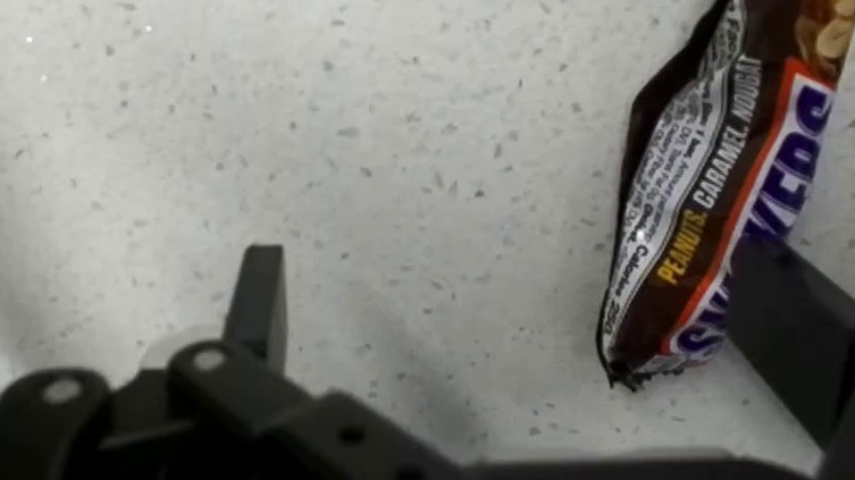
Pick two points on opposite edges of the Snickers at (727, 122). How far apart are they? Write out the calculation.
Actual size ≈ 4.2 cm
Edges: (637, 96), (819, 149)
Size in pixels = √((819 - 637)² + (149 - 96)²) = 190 px
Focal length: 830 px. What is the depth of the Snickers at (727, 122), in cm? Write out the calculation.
Distance from the camera = focal length · actual size / size in pixels = 830 · 4.2 / 190 = 18.3 cm
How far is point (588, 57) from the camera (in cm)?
20.2
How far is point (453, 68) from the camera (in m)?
0.207
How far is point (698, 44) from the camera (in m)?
0.187
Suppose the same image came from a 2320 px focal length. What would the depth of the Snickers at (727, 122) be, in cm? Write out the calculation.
Distance from the camera = focal length · actual size / size in pixels = 2320 · 4.2 / 190 = 51.3 cm
